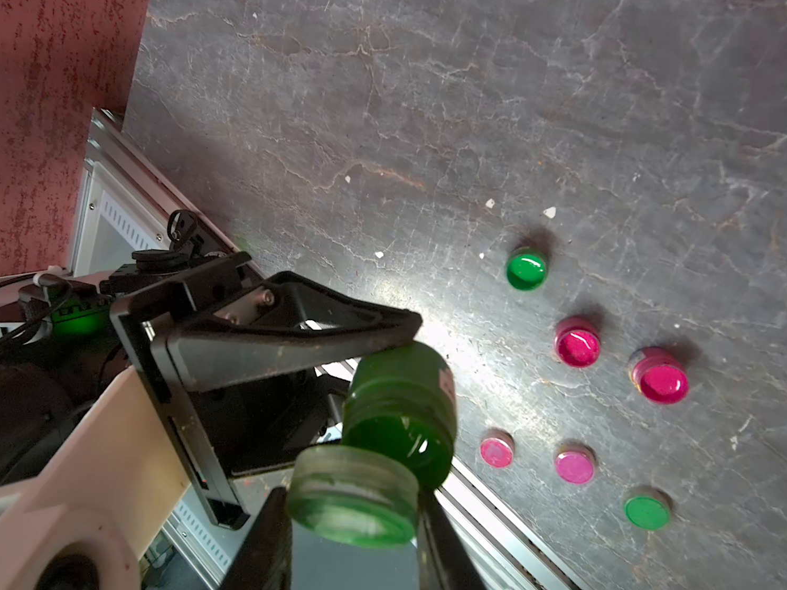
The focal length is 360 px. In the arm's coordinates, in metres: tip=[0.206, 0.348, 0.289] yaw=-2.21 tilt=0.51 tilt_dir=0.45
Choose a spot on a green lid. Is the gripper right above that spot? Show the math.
Green lid: pixel (348, 489)
Going straight down, the gripper lands at: (357, 511)
Gap right in the image ≈ 0.004 m
Gap up in the image ≈ 0.015 m
Image right, in the arm's axes = (cos(yaw), sin(yaw)) = (cos(-2.21), sin(-2.21)) = (-0.597, -0.803)
Image up, in the arm's axes = (-sin(yaw), cos(yaw)) = (0.803, -0.597)
Move = gap right × image right + gap up × image up = 0.004 × (-0.597, -0.803) + 0.015 × (0.803, -0.597) = (0.010, -0.012) m
New position = tip + move = (0.206, 0.348) + (0.010, -0.012) = (0.216, 0.336) m
Distance to move = √(0.010² + (-0.012)²) = 0.016 m
Lined up (within 0.02 m)? 0.016 < 0.02, so yes
